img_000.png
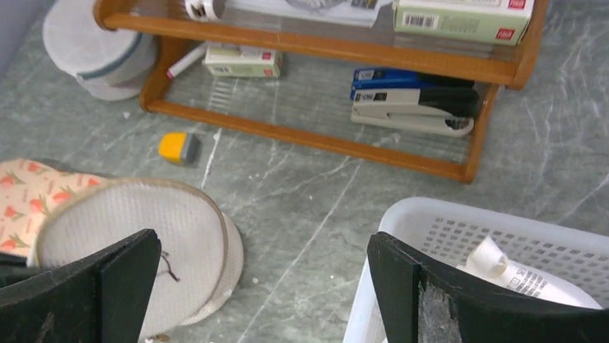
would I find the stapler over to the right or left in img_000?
Right

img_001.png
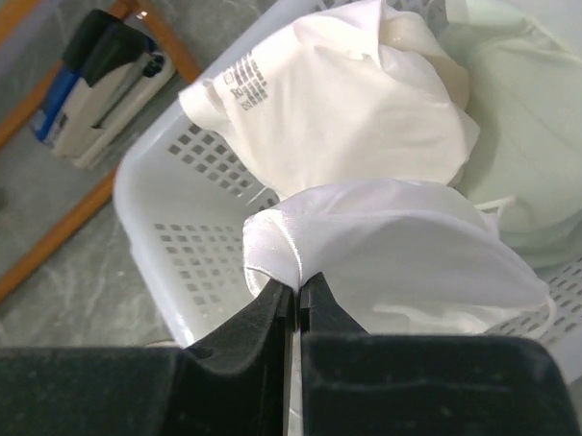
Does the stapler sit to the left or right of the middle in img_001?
Left

